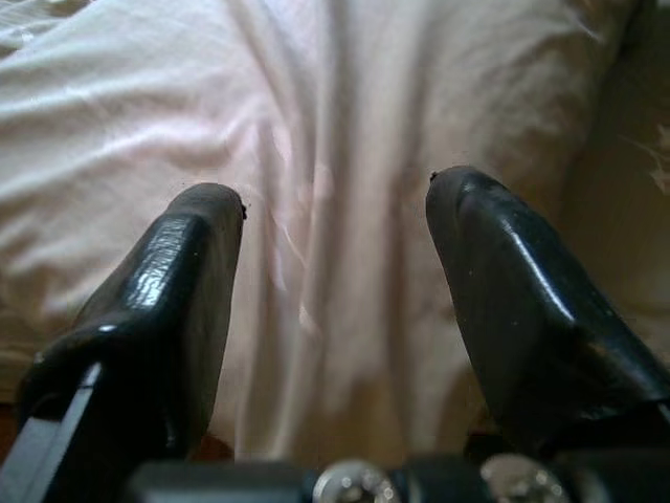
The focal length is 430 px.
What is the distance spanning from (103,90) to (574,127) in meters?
0.26

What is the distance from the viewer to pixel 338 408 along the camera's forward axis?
0.490 ft

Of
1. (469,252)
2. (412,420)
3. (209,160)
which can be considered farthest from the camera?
(209,160)

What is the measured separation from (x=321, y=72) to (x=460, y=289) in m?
0.17

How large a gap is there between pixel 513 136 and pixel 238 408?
0.17 m

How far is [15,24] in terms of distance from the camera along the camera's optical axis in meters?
0.33

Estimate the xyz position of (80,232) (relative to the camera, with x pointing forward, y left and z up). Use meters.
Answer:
(0.199, 0.121, 0.007)

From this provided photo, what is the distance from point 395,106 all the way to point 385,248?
7.6cm

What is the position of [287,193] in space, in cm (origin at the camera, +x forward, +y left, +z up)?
(18.8, 2.1, 2.4)

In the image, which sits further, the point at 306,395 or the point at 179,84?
the point at 179,84

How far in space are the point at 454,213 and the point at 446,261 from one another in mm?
13

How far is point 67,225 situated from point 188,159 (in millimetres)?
66

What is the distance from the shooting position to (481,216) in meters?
0.07

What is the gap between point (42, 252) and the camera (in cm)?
20.0

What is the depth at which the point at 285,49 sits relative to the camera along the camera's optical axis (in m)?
0.23

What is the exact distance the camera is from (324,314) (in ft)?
0.52

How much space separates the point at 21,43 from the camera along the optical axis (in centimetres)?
26.4

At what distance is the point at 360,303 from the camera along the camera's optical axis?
159 mm

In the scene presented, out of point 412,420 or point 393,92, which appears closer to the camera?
point 412,420

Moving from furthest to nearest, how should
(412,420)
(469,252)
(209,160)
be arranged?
(209,160)
(412,420)
(469,252)

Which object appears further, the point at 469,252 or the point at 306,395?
the point at 306,395

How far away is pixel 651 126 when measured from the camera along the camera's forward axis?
1.172ft

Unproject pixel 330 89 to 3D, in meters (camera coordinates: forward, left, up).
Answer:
(0.213, 0.002, 0.080)
